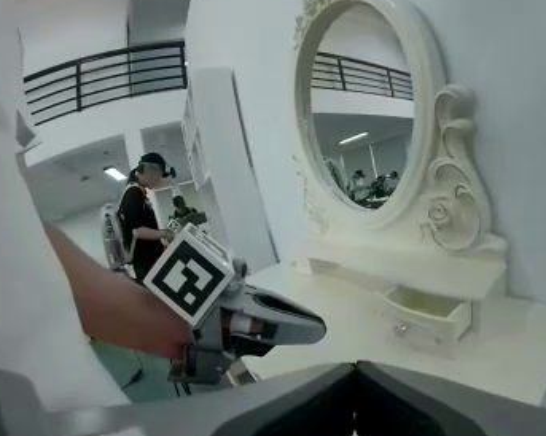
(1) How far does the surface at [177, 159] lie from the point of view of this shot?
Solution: Roughly 372.7 centimetres
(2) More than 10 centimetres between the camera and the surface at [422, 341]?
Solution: Yes
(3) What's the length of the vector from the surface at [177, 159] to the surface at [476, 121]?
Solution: Roughly 389.4 centimetres
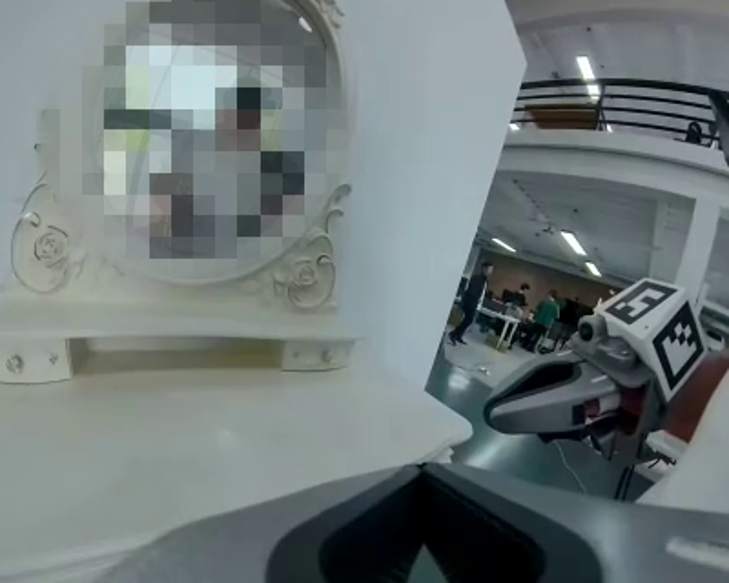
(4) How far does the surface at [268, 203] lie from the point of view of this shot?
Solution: Roughly 59.6 centimetres
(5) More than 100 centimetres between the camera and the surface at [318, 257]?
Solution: No
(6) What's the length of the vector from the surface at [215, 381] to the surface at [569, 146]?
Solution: Roughly 335.0 centimetres
